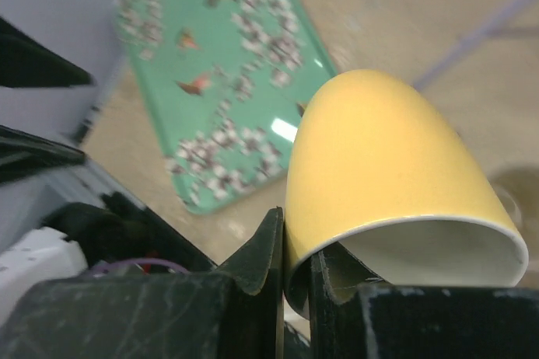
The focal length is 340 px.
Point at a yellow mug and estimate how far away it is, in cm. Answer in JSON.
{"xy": [391, 195], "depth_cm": 9.3}
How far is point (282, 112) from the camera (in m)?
0.51
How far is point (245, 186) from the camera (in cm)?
51.3
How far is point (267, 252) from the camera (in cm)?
8.8
